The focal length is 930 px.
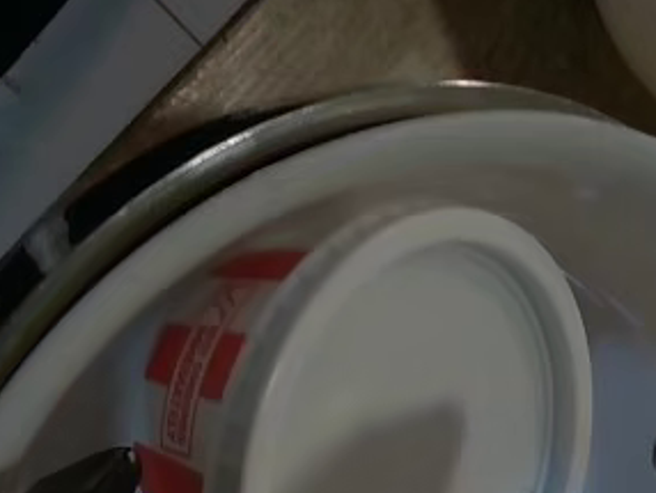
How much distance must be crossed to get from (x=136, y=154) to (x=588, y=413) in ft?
0.290

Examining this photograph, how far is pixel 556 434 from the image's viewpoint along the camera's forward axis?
0.150 meters

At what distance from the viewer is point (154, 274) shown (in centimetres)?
11.0

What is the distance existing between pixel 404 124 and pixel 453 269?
0.086 ft

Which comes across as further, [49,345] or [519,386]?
[519,386]

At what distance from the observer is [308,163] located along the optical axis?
11.6 cm

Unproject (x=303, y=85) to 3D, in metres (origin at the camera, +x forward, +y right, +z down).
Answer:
(0.180, -0.005, -0.030)

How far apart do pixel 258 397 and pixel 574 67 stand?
5.10 inches

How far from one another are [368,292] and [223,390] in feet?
0.085

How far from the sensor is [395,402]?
135mm

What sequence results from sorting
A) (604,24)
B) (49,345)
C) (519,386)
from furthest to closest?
(604,24), (519,386), (49,345)

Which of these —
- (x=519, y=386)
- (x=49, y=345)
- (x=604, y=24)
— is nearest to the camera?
(x=49, y=345)

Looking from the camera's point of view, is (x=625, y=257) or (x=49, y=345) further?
(x=625, y=257)

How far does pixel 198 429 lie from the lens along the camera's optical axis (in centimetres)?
11.8

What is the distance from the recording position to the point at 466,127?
0.123 meters

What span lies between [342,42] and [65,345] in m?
0.097

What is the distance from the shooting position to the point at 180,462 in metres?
0.122

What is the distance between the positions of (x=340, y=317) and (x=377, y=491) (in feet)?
0.095

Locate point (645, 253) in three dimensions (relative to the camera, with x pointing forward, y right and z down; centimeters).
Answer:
(16.6, 5.6, 0.1)

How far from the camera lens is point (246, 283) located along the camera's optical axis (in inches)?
4.82

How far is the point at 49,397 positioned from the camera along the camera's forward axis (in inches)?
4.29

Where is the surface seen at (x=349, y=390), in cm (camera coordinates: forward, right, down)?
(13.1, 0.3, 2.1)
